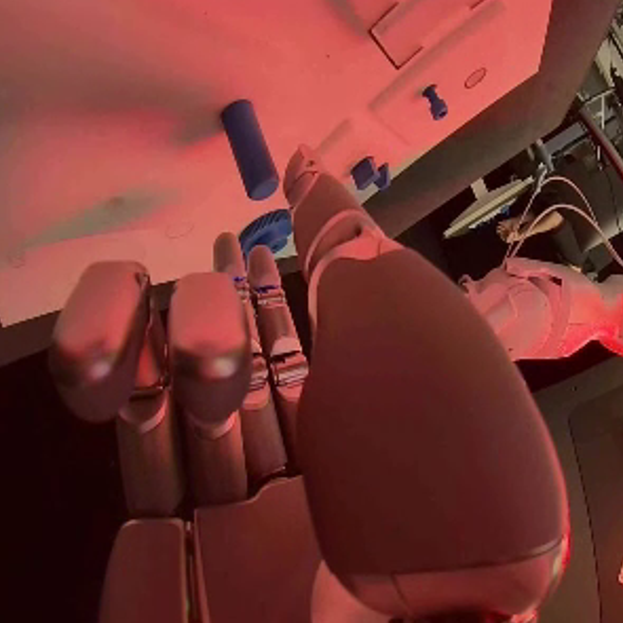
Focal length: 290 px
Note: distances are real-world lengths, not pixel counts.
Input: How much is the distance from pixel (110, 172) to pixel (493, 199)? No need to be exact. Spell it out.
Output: One hundred seventy-four centimetres.
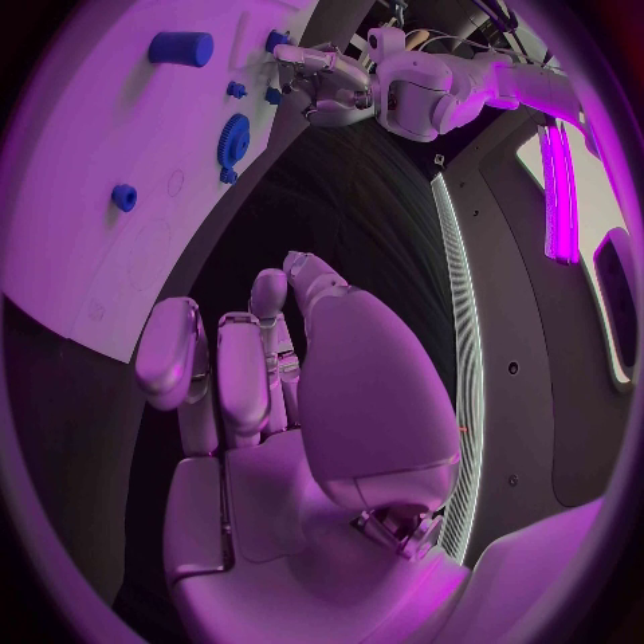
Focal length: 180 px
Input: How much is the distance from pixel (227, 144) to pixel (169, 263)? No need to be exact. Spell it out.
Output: Fourteen centimetres.
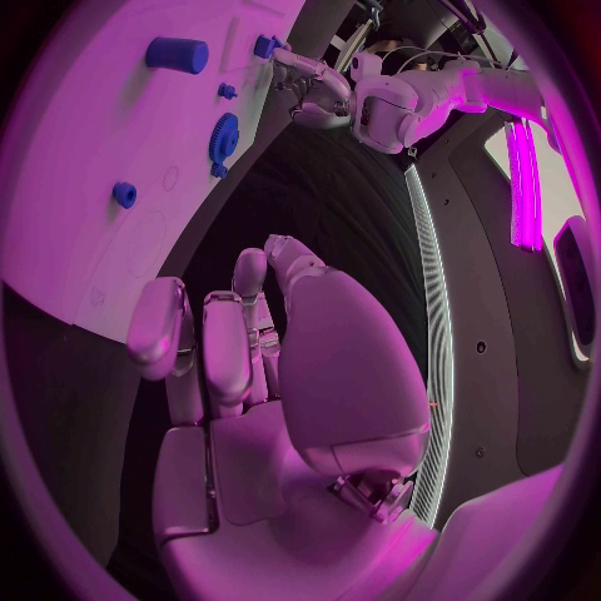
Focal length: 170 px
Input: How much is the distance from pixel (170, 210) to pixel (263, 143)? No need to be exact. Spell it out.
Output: Thirty-nine centimetres.
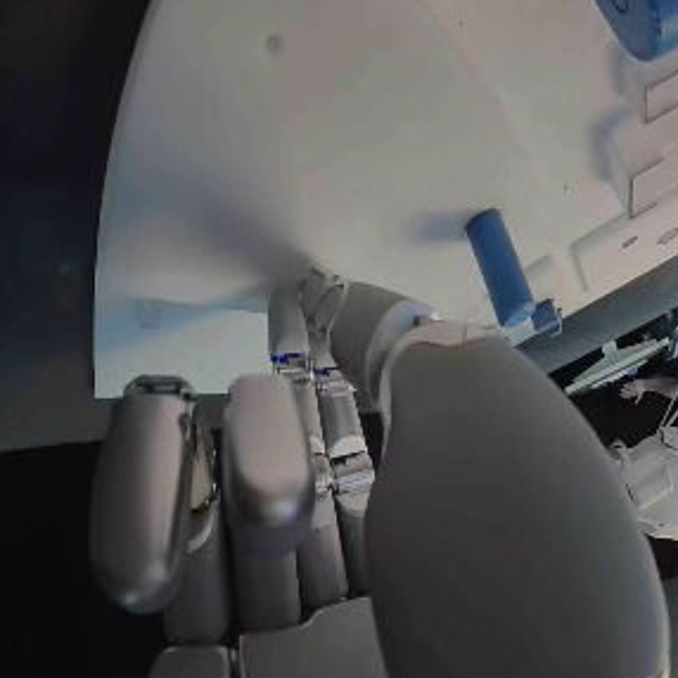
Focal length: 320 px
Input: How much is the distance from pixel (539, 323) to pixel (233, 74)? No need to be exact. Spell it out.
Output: Twenty-five centimetres.
